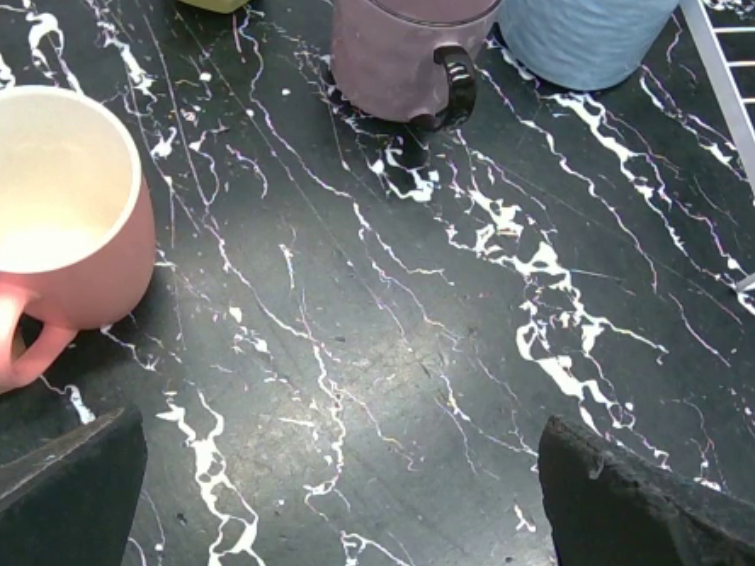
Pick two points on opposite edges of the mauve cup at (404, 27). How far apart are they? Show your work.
True size ~ 8.4 cm
Opposite edges: (333, 23), (488, 32)
Apparent size = sqrt((488 - 333)**2 + (32 - 23)**2) = 155 px
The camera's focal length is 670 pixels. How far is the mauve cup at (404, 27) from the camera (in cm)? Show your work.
Distance from the camera = focal length * true size / apparent size = 670 * 8.4 / 155 = 36.3 cm
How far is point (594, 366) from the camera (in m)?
0.38
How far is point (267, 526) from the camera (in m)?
0.33
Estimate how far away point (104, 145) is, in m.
0.28
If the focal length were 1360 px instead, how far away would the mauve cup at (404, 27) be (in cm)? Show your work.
Distance from the camera = focal length * true size / apparent size = 1360 * 8.4 / 155 = 73.7 cm
